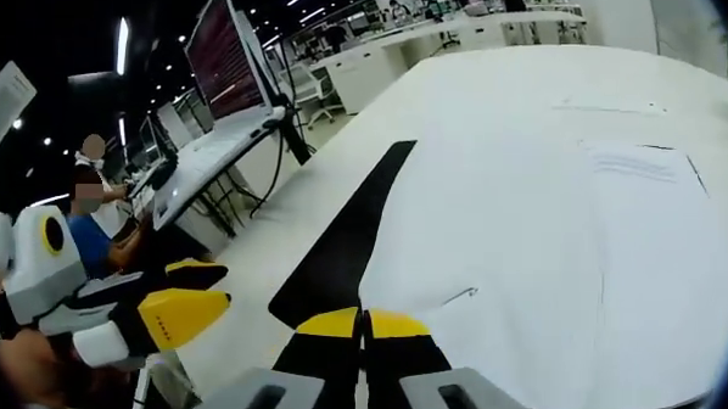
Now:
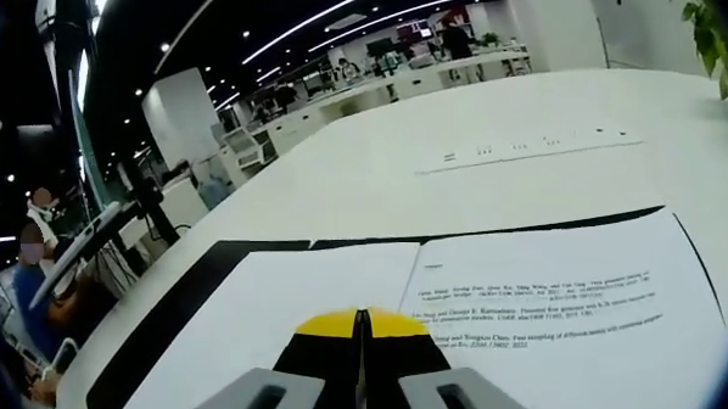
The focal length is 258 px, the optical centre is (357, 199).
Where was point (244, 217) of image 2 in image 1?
[407, 126]
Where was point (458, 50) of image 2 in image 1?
[512, 3]
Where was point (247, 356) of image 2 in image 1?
[519, 196]
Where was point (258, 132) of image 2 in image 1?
[316, 68]
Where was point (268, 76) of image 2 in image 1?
[311, 16]
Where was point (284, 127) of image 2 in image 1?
[343, 64]
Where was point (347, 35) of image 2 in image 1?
out of view
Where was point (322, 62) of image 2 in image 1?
[366, 3]
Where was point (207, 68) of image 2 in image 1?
[252, 11]
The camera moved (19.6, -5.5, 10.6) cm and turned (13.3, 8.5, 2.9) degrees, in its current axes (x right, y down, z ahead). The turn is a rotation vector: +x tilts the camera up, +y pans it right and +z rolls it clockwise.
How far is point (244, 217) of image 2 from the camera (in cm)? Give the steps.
Match in image 1: (407, 126)
Lens distortion: too large to triangulate
Depth ≈ 37.5 cm
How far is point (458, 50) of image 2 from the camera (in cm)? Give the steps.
Match in image 1: (512, 3)
Lens distortion: too large to triangulate
Depth ≈ 343.7 cm
